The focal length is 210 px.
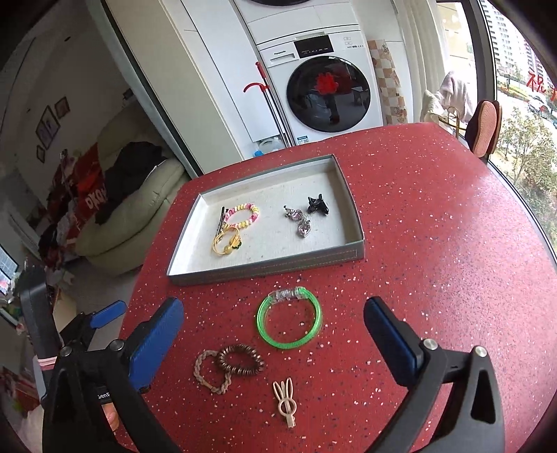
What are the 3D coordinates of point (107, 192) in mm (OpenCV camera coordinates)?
(-1060, -287, 1051)

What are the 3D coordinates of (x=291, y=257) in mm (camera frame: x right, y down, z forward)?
(21, 23, 248)

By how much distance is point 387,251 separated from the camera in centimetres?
24.3

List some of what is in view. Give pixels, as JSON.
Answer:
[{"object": "metal hair clip", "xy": [220, 217]}, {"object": "yellow hair tie", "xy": [228, 242]}]

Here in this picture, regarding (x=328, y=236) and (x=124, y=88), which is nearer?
(x=328, y=236)

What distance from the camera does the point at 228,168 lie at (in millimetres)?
557

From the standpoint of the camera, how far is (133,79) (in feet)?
2.275

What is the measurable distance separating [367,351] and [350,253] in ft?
0.375

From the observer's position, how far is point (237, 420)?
0.169 meters

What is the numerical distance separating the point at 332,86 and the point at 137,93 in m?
1.080

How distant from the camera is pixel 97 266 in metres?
1.143

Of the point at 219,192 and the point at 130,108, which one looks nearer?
the point at 219,192

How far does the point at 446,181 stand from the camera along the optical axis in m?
0.267

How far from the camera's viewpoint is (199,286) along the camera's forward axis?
31.7cm

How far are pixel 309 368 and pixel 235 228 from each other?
0.246 m

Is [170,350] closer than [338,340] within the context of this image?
No

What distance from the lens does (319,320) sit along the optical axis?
0.685ft

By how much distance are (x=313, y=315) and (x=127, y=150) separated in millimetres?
1507
